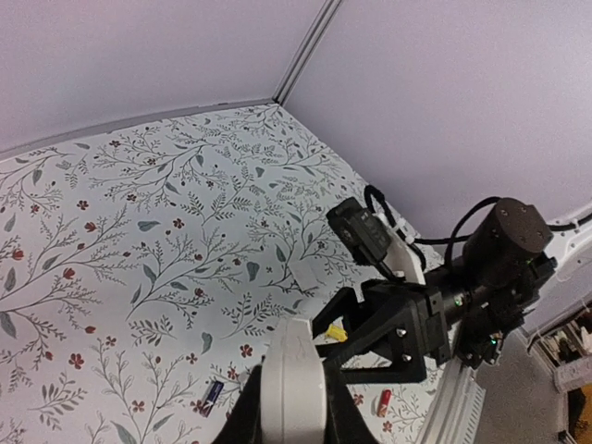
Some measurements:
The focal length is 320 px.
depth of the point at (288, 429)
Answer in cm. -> 6.2
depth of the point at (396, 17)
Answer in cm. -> 63.1
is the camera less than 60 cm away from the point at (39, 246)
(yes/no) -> yes
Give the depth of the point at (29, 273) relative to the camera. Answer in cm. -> 27.3
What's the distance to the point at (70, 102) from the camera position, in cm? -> 40.7
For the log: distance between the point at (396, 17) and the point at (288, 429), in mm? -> 820
